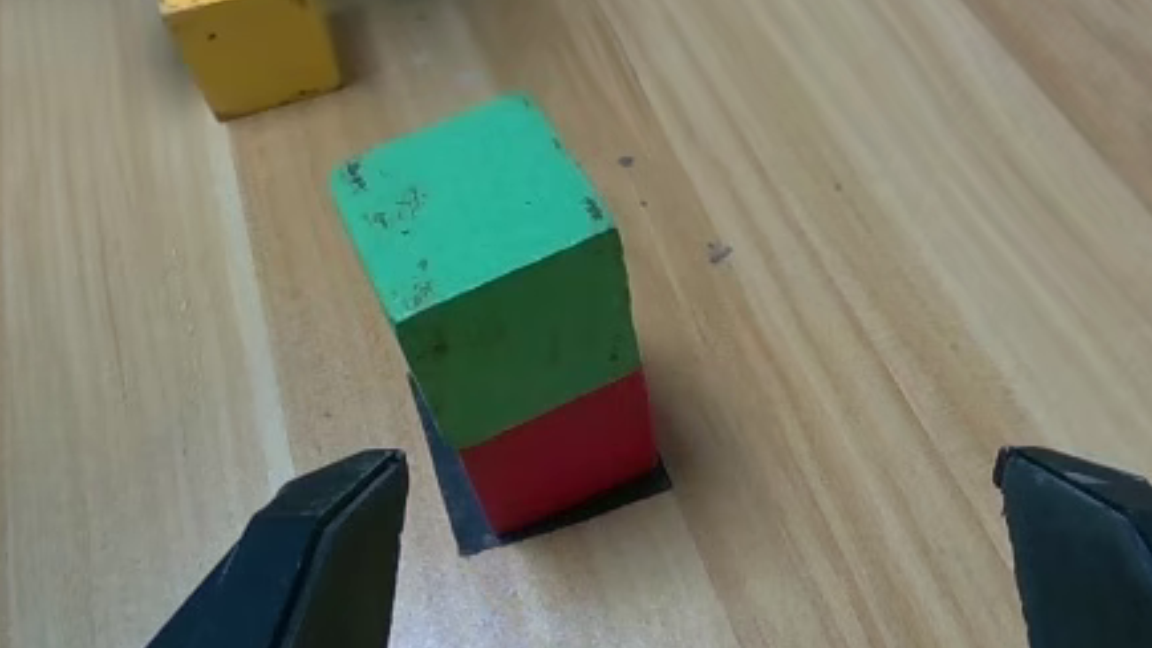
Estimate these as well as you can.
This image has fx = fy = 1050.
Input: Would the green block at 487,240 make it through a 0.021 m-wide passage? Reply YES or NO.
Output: NO.
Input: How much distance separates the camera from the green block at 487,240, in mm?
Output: I'd say 168 mm.
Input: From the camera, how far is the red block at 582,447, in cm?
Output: About 21.3 cm.
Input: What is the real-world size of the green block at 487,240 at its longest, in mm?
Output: I'd say 54 mm.
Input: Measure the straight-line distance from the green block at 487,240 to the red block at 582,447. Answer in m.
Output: 0.058 m or so.
